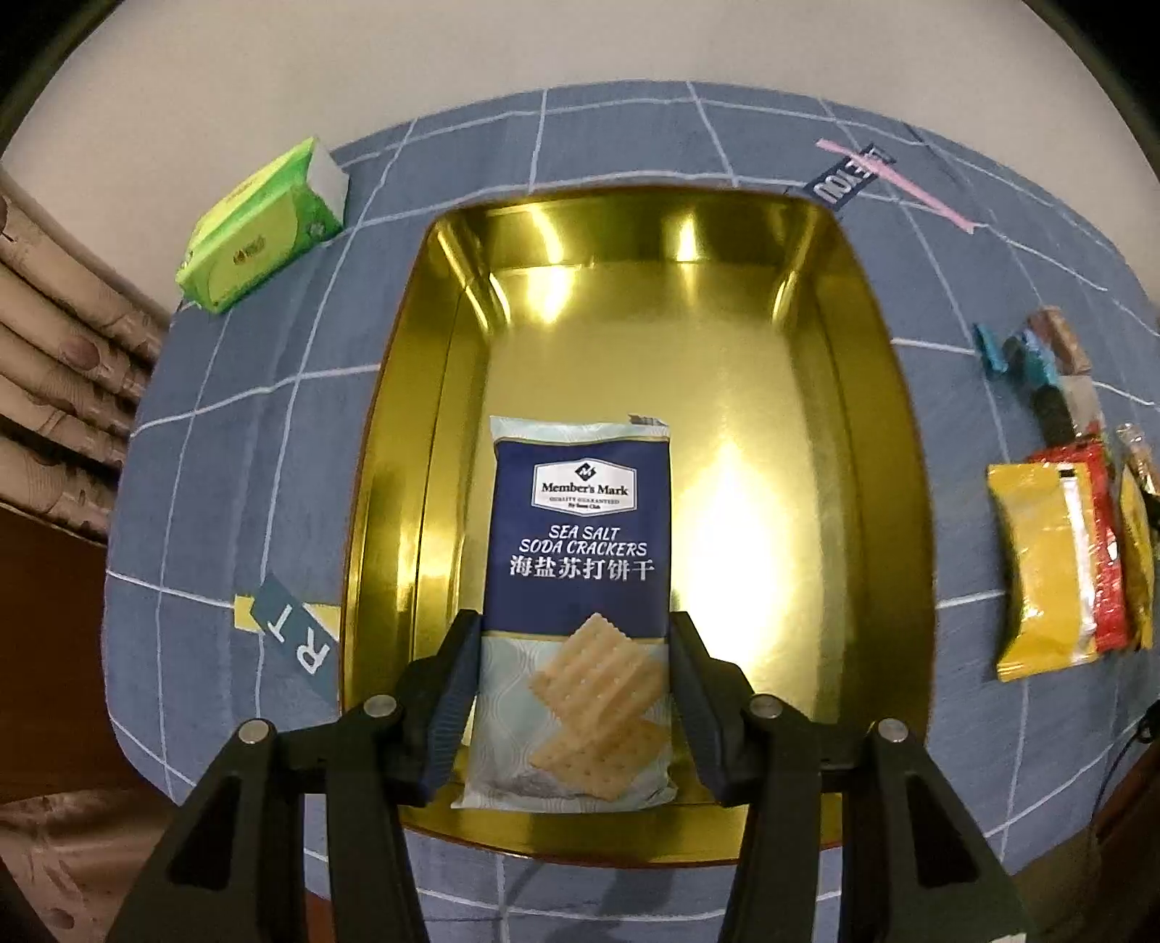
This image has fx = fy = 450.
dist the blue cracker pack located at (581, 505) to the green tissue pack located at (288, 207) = 28.7 centimetres
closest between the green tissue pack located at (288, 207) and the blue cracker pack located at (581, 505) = the blue cracker pack
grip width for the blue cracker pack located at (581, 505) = 4.9 centimetres
